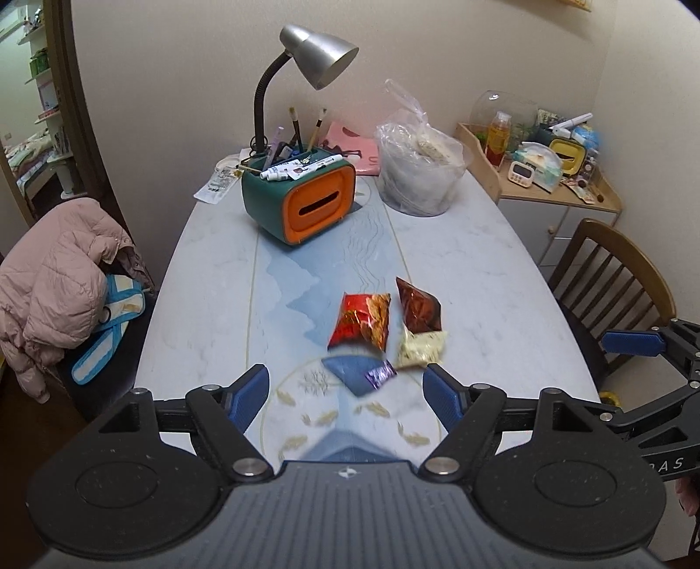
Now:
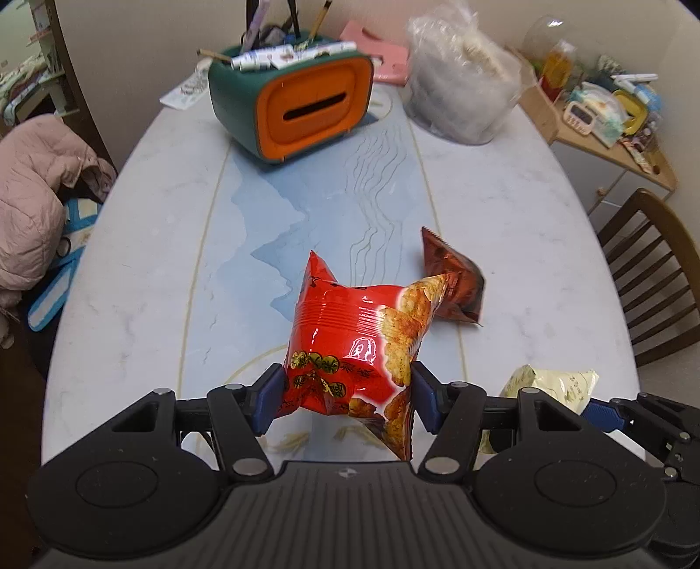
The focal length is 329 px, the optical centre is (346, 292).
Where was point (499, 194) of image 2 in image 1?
[453, 249]
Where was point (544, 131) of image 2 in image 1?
[491, 192]
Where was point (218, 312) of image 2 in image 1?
[269, 342]
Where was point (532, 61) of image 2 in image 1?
[478, 134]
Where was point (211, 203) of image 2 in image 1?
[252, 274]
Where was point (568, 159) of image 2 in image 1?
[514, 210]
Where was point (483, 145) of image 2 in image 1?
[440, 215]
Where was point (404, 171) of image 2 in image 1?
[383, 243]
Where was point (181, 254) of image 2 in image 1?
[236, 307]
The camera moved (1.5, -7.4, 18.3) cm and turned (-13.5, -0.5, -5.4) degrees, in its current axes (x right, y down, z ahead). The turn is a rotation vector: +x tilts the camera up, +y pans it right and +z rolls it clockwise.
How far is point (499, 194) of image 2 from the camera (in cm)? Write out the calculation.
In image 1: (453, 249)
Lens distortion: too large to triangulate
Depth by eye ≈ 45.1 cm
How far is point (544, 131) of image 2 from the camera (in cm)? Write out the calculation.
In image 1: (491, 192)
Lens distortion: too large to triangulate
Depth by eye ≈ 55.6 cm
